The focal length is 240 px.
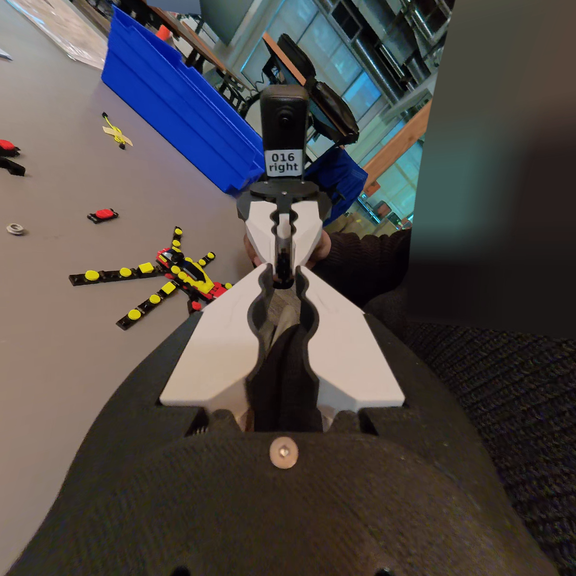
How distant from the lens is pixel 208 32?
490.3 cm

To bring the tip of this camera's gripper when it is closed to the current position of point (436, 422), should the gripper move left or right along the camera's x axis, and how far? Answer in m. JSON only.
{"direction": "right", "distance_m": 0.037}

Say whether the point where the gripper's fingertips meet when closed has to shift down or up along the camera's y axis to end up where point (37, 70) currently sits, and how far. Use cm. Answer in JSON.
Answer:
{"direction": "up", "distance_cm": 25.9}

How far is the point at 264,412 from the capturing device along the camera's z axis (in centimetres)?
21.0

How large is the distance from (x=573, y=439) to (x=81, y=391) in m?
0.254

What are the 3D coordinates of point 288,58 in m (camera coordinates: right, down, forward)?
(0.004, -1.292, 1.361)

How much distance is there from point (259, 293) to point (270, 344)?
194mm

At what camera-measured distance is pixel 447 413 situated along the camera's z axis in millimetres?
61

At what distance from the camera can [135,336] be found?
18.2 cm

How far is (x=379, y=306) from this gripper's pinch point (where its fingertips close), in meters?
0.159

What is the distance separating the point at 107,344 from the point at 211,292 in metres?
0.099

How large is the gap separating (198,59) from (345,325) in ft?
15.235

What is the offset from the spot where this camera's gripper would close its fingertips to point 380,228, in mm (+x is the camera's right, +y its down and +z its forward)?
(1879, -1184, 4737)

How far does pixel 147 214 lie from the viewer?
0.918 feet

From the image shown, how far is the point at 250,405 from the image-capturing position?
7.2 centimetres

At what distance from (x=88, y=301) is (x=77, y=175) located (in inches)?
6.06

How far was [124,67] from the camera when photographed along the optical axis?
1.298 feet

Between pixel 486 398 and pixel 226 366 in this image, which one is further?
pixel 486 398

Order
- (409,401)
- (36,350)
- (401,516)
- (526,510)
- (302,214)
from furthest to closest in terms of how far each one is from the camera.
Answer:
(302,214) → (36,350) → (526,510) → (409,401) → (401,516)

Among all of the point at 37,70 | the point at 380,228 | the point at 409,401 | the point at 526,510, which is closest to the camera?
the point at 409,401

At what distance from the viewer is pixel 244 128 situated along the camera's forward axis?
0.593 m

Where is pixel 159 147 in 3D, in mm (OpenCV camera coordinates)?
(-218, -238, 410)

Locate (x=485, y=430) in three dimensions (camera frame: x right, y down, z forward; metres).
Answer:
(0.113, 0.081, 0.138)

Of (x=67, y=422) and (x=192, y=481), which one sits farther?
(x=67, y=422)

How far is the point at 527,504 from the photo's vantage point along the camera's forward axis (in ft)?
0.361

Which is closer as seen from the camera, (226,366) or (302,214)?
(226,366)

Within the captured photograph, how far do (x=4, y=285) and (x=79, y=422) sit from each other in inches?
3.76
